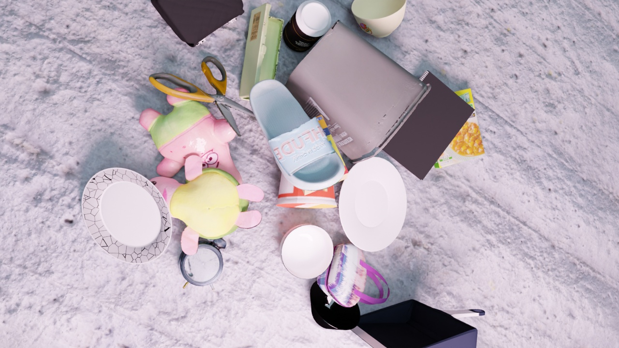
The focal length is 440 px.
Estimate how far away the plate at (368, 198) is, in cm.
98.3
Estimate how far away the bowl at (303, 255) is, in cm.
93.7
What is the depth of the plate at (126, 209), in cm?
82.3
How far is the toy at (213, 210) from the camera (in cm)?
84.7
